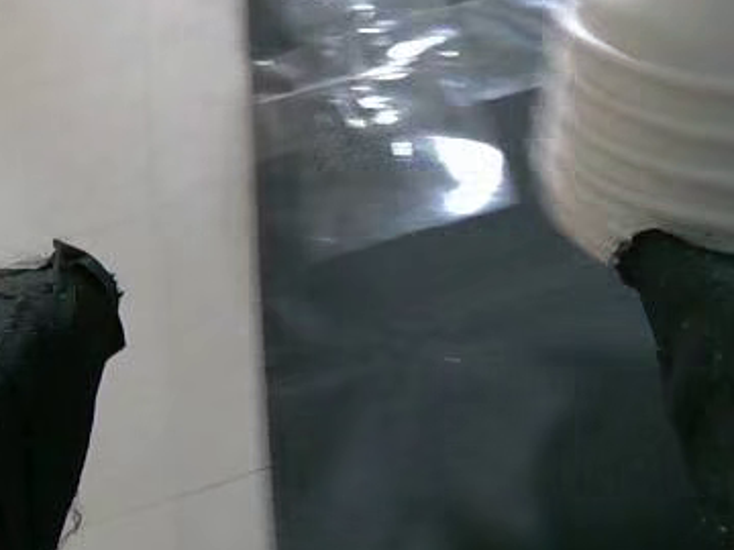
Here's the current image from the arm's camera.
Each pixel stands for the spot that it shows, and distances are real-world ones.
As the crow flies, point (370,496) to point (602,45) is 4 in.
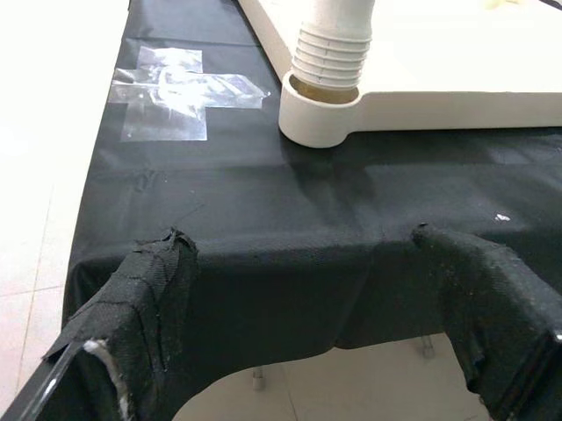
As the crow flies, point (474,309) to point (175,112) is 9 in.
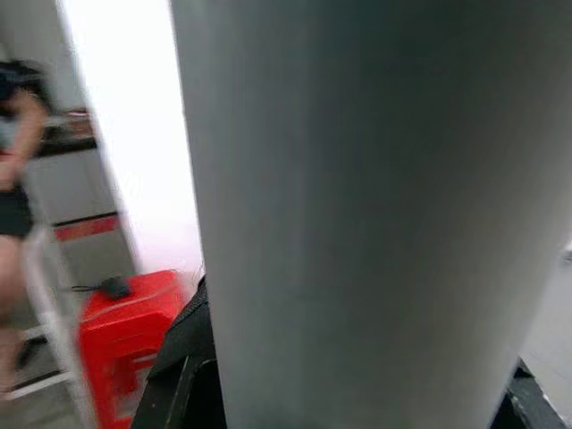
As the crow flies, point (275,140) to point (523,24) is 1 in.
